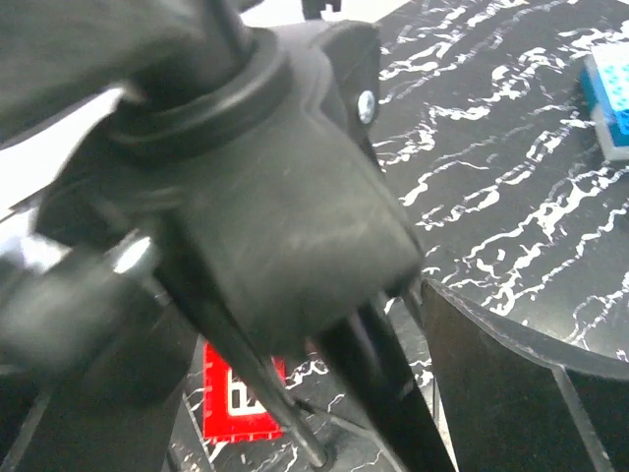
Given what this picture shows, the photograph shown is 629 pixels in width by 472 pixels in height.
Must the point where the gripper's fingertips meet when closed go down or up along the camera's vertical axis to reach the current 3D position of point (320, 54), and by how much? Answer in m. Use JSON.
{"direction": "up", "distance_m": 0.045}

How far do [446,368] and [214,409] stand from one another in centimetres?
26.9

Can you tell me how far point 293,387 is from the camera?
1.139 ft

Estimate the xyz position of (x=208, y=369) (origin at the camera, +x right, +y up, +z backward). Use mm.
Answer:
(-95, -115, -343)

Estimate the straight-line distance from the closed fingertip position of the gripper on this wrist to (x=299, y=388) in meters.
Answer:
0.23

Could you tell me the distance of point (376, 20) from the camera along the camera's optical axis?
59.0cm

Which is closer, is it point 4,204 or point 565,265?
point 565,265

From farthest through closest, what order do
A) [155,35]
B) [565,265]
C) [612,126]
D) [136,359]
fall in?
[612,126]
[565,265]
[136,359]
[155,35]

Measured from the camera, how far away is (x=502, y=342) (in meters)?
0.09

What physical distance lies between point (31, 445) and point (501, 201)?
1.360 feet

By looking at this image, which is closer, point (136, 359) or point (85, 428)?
point (85, 428)

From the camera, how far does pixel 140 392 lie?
9.7cm

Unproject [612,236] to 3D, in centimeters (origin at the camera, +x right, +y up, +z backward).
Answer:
(27.5, 0.3, -35.2)

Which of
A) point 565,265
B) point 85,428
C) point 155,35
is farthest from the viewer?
point 565,265

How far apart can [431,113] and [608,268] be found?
25.4 cm

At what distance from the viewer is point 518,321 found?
334mm

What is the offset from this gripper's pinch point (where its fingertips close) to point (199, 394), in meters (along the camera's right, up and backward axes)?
(-0.108, -0.127, -0.214)

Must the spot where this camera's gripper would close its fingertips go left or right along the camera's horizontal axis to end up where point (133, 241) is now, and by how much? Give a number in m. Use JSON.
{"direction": "left", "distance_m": 0.019}

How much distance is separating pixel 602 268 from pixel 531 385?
0.34m

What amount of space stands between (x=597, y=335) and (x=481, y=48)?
38.7cm

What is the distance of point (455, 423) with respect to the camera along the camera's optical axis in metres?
0.11

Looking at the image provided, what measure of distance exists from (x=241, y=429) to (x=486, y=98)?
45.0cm

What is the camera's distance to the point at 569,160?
1.311 feet

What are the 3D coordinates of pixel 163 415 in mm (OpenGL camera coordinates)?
(-44, -51, -111)

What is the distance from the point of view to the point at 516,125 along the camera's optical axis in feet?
1.43

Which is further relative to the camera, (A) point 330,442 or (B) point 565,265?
(B) point 565,265

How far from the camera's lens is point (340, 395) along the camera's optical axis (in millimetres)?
335
